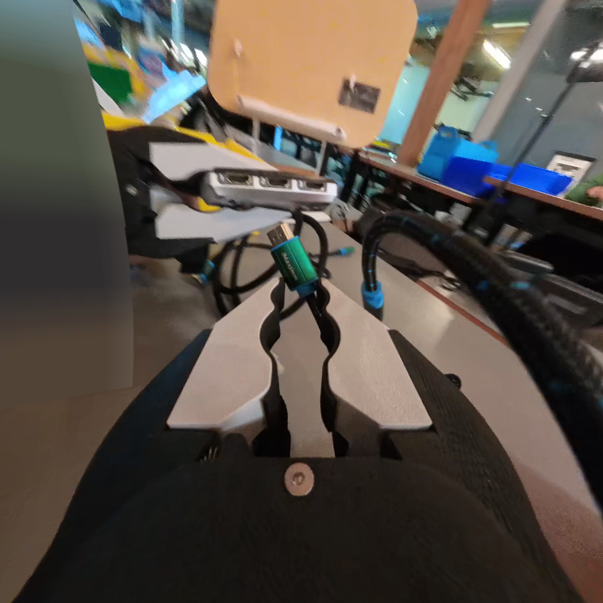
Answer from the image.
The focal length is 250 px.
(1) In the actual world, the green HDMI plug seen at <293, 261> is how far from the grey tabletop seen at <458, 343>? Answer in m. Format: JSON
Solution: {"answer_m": 0.270}
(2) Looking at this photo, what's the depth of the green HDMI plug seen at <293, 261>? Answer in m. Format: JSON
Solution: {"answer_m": 0.140}
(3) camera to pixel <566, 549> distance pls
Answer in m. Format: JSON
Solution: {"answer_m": 0.156}
